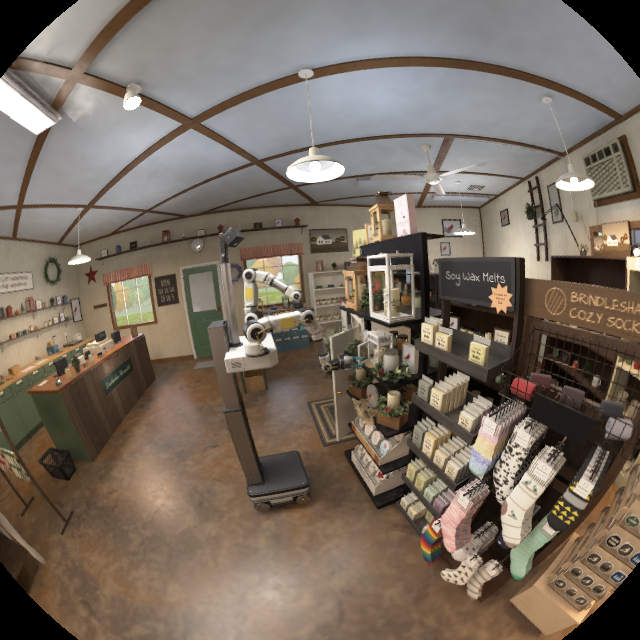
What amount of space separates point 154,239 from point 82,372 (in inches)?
137.02

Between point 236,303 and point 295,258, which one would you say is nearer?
point 236,303

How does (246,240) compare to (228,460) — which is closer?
(228,460)

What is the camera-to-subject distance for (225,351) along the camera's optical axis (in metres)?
1.19

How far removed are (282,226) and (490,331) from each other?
4.22 m

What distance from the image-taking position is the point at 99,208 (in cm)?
237.7

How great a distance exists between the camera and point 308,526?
1.22 metres

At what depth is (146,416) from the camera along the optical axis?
2536mm

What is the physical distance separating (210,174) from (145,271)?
2866mm

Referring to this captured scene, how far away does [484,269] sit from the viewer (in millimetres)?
776

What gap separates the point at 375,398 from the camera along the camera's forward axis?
1.43 metres

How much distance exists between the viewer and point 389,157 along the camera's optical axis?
2683 mm

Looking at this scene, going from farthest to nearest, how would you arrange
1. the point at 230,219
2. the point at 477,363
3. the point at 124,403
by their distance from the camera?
the point at 230,219 → the point at 124,403 → the point at 477,363

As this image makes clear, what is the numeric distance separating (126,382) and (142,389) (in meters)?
0.53

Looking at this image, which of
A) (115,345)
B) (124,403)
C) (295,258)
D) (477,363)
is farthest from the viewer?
(295,258)

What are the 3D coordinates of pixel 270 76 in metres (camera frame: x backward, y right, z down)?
(-1.089, -0.360, -1.771)

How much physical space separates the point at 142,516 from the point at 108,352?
7.942ft

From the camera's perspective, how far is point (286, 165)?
2.84 metres

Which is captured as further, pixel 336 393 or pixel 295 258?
pixel 295 258

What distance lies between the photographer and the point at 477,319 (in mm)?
2354

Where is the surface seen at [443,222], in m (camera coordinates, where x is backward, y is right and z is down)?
(-5.228, 3.128, -2.469)

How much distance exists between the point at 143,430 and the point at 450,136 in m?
5.04

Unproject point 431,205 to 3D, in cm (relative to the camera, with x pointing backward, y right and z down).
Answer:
(-519.8, 282.4, -290.0)
